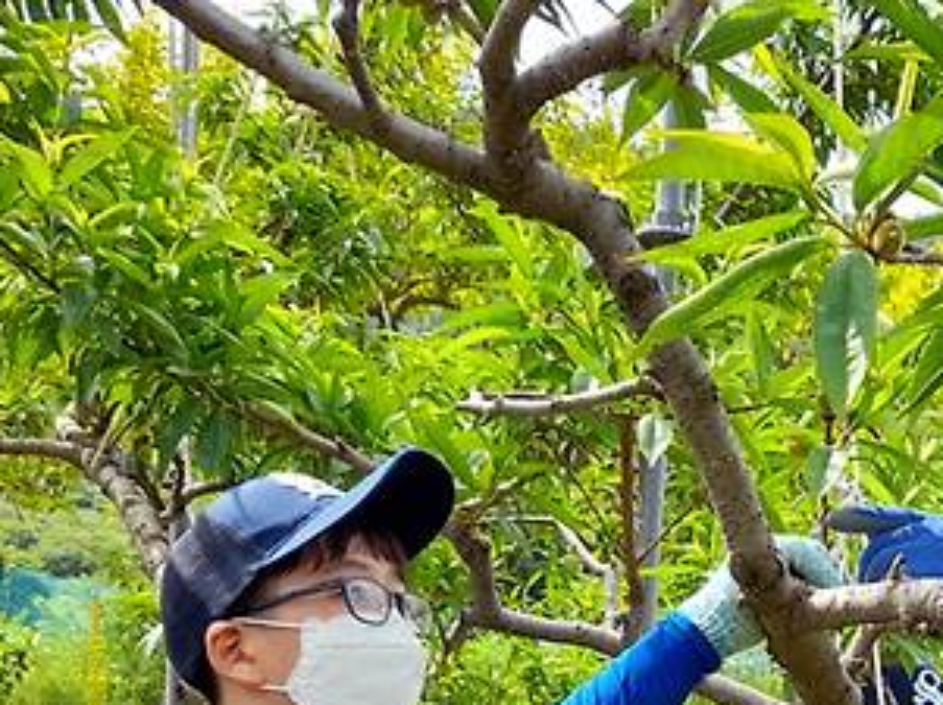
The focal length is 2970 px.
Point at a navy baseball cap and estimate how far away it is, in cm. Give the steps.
Location: (283, 537)
Opposite edges: (164, 603), (440, 462)
Apparent size = √((440 − 164)² + (603 − 462)²) = 310 px
Actual size ≈ 23.6 cm
Distance = focal length × actual size / apparent size = 2970 × 23.6 / 310 = 226.1 cm
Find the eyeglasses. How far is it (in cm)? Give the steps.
Location: (355, 600)
Opposite edges: (245, 609), (424, 606)
Apparent size = √((424 − 245)² + (609 − 606)²) = 179 px
Actual size ≈ 13.8 cm
Distance = focal length × actual size / apparent size = 2970 × 13.8 / 179 = 229.0 cm
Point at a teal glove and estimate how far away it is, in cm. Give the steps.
Location: (728, 596)
Opposite edges: (700, 628), (825, 553)
Apparent size = √((825 − 700)² + (628 − 553)²) = 146 px
Actual size ≈ 10.4 cm
Distance = focal length × actual size / apparent size = 2970 × 10.4 / 146 = 211.6 cm
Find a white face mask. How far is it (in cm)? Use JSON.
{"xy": [355, 681], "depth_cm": 225.4}
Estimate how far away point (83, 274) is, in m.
2.52
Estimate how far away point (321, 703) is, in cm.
225.4
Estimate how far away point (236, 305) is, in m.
2.60
